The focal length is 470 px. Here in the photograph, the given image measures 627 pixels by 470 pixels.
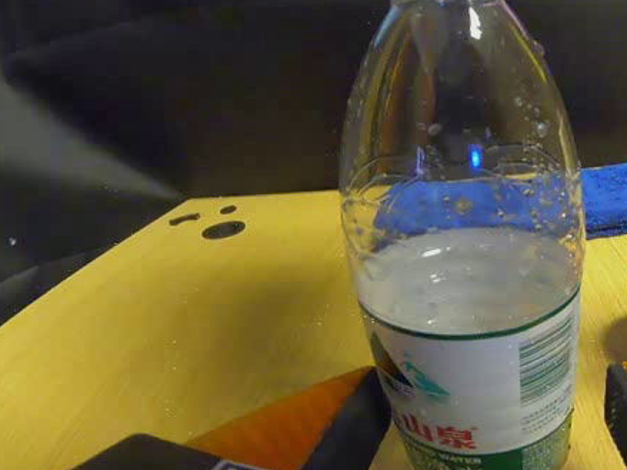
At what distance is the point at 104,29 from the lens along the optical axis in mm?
518

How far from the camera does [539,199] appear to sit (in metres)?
0.095

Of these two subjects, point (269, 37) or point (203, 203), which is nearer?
point (269, 37)

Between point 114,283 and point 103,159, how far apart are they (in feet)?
0.724

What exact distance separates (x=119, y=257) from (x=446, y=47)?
0.603 meters

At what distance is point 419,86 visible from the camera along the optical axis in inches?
3.76

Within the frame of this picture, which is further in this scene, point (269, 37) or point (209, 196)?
point (209, 196)

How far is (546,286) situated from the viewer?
100mm

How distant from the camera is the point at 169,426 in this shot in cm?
29.8

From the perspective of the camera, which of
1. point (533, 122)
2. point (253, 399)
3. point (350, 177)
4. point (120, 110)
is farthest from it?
point (120, 110)

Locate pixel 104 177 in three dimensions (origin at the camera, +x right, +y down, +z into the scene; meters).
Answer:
(-0.328, -0.079, 0.648)

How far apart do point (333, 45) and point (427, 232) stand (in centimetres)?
42.6

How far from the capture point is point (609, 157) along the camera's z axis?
46.1cm

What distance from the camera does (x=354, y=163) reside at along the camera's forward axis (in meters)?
0.111

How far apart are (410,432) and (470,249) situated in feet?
0.260

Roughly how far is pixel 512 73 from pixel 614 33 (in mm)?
445

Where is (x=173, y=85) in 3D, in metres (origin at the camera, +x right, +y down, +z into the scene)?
(-0.192, -0.200, 0.541)

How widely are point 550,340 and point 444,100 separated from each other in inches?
2.94

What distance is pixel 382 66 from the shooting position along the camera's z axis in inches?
3.98

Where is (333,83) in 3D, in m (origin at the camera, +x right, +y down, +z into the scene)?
(0.016, -0.190, 0.489)

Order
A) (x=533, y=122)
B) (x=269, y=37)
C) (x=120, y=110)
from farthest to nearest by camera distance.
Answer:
(x=120, y=110) → (x=269, y=37) → (x=533, y=122)

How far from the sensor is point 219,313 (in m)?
0.432

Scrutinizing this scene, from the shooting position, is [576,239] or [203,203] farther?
[203,203]
